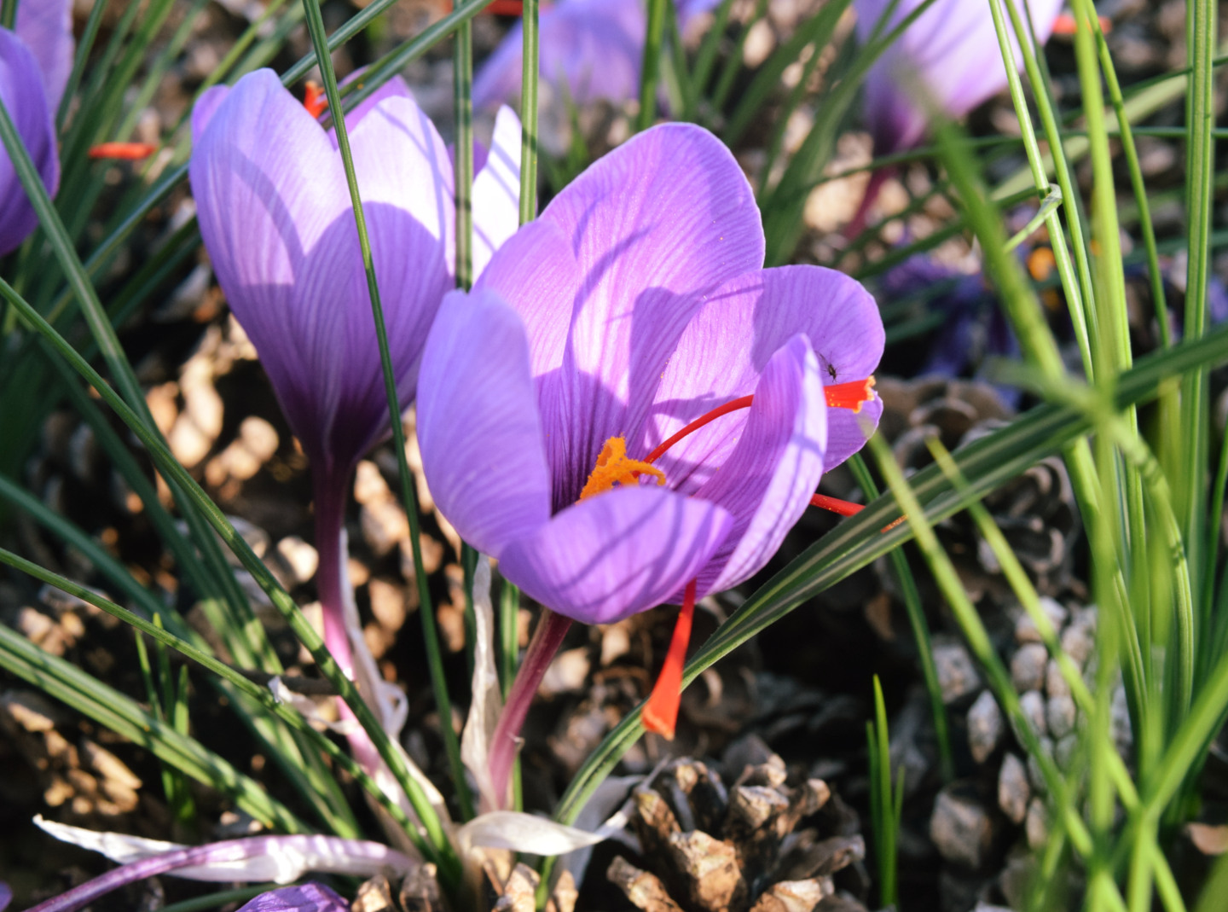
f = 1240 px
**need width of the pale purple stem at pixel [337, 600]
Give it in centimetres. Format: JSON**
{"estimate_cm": 0.4}

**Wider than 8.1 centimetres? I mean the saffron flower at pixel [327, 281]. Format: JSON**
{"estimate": false}

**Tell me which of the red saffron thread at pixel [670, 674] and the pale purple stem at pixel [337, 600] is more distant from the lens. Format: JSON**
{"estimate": "pale purple stem"}

